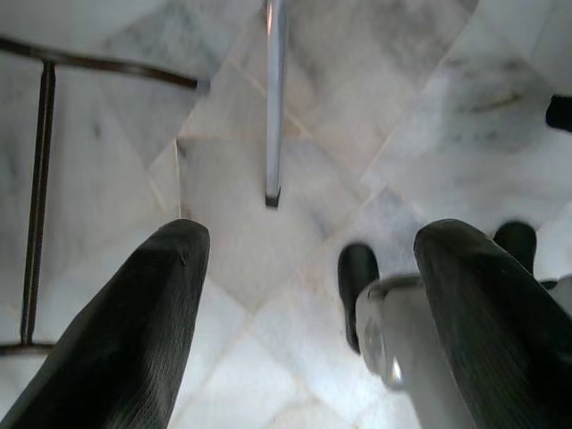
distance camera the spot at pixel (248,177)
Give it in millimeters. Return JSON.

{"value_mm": 639}

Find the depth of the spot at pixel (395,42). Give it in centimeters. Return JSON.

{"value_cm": 62.0}

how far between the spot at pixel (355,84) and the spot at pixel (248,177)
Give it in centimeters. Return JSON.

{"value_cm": 24.5}

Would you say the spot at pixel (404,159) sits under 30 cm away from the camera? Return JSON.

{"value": false}

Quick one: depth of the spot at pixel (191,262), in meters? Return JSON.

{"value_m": 0.082}

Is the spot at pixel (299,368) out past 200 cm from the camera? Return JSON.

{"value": false}

